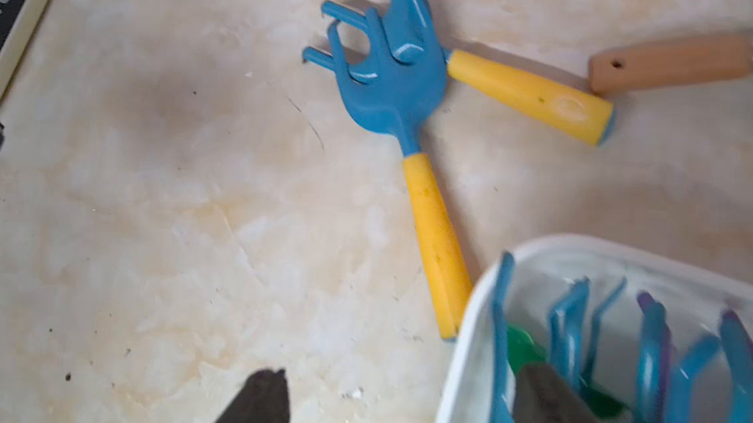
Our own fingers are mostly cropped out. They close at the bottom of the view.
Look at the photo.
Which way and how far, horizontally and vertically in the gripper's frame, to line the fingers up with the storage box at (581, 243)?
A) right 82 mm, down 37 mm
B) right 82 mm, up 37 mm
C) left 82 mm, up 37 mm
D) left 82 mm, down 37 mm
A
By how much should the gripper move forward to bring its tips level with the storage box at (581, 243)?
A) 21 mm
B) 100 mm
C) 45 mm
B
